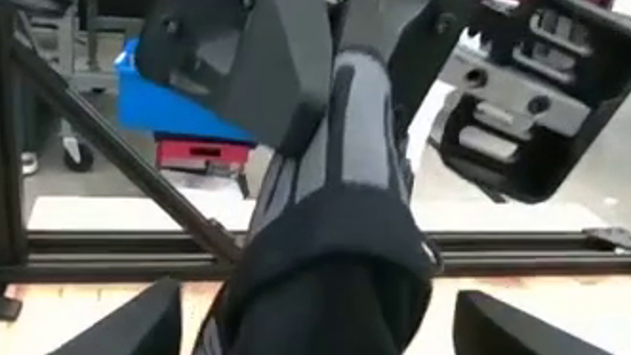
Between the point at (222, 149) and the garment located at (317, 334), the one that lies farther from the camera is the point at (222, 149).
